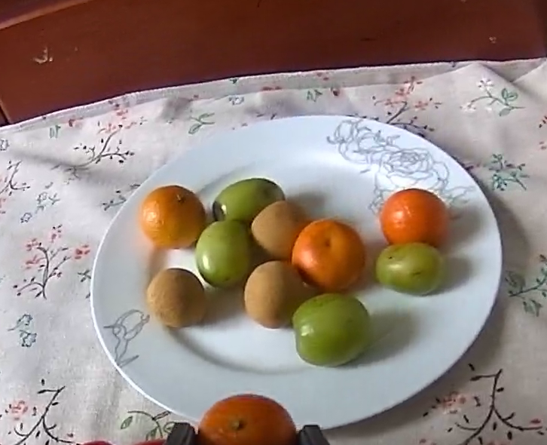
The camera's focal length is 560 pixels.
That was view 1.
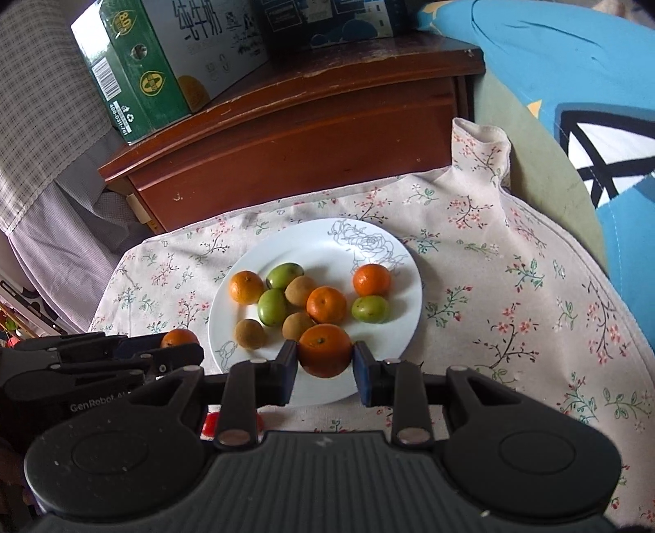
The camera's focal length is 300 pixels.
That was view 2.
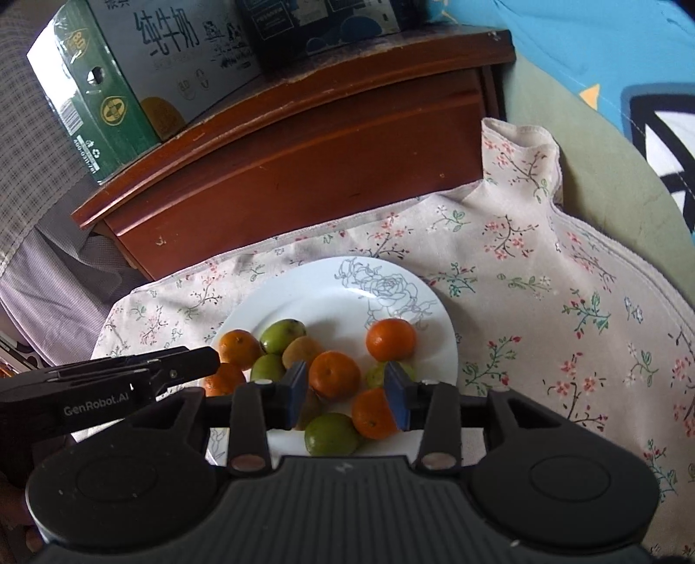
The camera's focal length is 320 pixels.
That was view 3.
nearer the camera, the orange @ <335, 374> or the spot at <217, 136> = The orange @ <335, 374>.
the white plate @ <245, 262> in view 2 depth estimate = 0.331 m.
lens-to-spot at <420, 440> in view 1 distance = 0.201 m.
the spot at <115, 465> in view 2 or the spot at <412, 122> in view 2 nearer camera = The spot at <115, 465> in view 2.
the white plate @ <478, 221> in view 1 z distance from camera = 0.265 m.
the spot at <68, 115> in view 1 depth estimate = 0.415 m.
